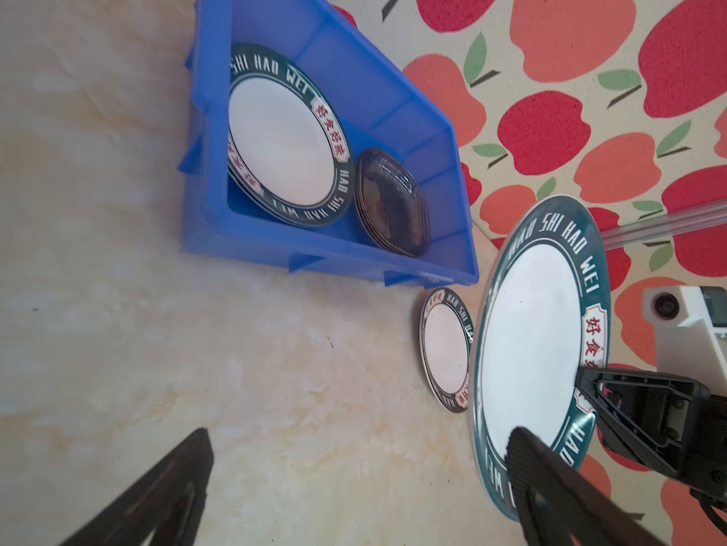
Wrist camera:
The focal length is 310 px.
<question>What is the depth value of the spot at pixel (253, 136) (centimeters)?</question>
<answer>approx. 29.3 centimeters</answer>
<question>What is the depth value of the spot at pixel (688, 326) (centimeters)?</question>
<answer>approx. 24.7 centimeters</answer>
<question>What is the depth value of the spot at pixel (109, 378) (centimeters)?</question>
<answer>approx. 19.5 centimeters</answer>
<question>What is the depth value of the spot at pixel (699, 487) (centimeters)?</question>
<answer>approx. 20.2 centimeters</answer>
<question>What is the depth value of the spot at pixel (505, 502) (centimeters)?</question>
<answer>approx. 15.4 centimeters</answer>
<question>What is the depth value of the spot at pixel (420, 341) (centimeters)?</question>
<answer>approx. 42.8 centimeters</answer>
